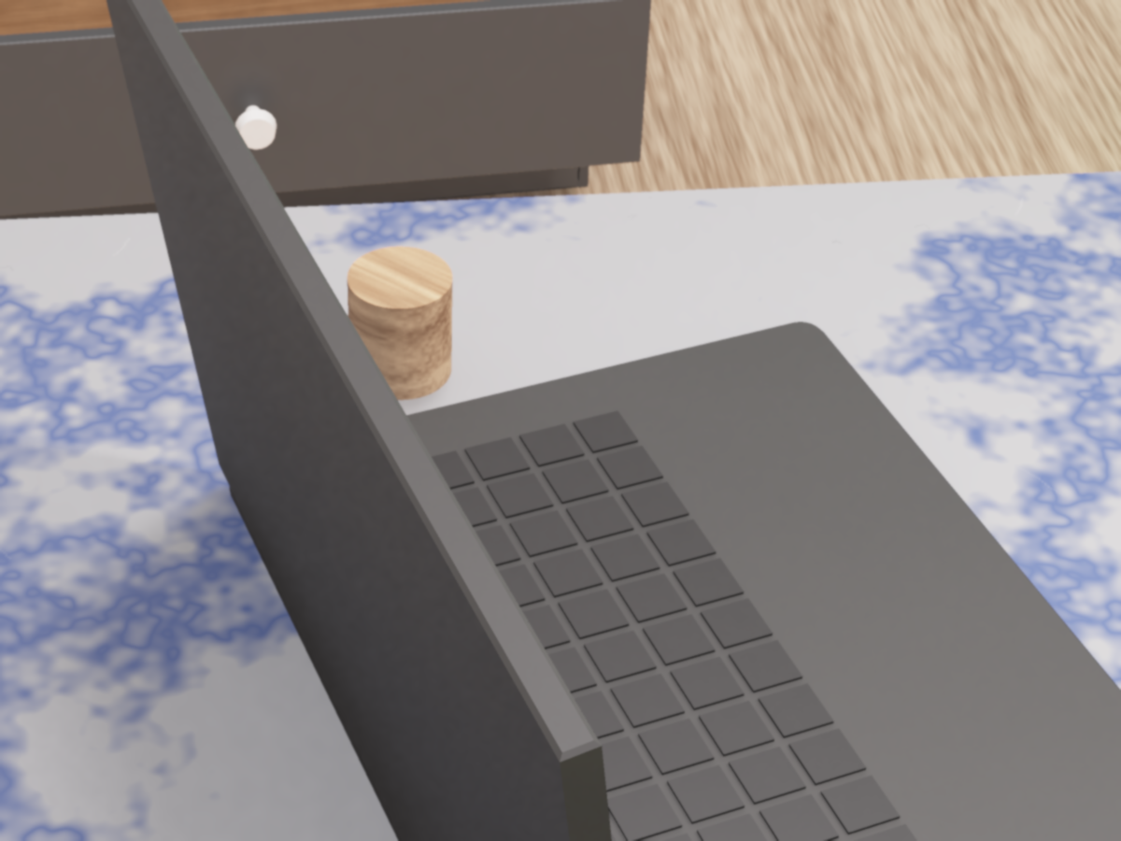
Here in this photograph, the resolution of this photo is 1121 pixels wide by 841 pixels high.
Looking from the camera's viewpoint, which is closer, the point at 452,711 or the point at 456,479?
the point at 452,711

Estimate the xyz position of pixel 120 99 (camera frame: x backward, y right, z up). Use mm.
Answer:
(-1612, -297, 216)

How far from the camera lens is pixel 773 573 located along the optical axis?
728 millimetres

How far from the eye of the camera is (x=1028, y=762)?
0.672 m

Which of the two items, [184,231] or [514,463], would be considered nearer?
[184,231]

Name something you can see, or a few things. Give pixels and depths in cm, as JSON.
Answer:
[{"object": "cylinder", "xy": [404, 317], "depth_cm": 78.3}]

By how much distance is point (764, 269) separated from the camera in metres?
0.871

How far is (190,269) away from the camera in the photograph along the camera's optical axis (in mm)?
668

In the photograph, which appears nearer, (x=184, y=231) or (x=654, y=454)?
(x=184, y=231)

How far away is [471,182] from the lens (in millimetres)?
1945

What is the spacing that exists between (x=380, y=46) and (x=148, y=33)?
104.4 cm

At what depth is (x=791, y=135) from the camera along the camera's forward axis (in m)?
2.058

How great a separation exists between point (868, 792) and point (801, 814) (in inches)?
0.83

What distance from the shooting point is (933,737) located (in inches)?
26.68

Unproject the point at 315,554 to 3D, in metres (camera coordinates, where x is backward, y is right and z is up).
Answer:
(-0.620, -0.064, -0.035)

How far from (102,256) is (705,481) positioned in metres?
0.247

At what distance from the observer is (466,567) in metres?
0.449

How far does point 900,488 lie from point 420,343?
0.539 feet
